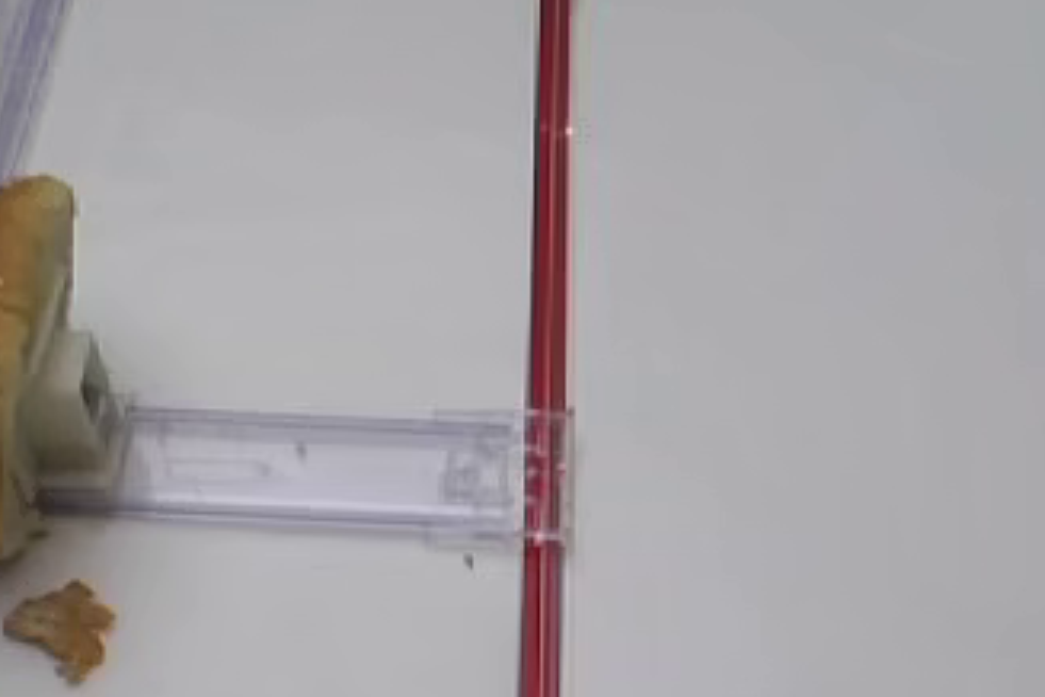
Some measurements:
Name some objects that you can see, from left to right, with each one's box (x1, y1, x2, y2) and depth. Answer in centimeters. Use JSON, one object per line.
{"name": "brown food crumb", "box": [3, 579, 115, 684], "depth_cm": 37.4}
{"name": "clear plastic holder", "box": [38, 403, 569, 547], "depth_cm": 40.0}

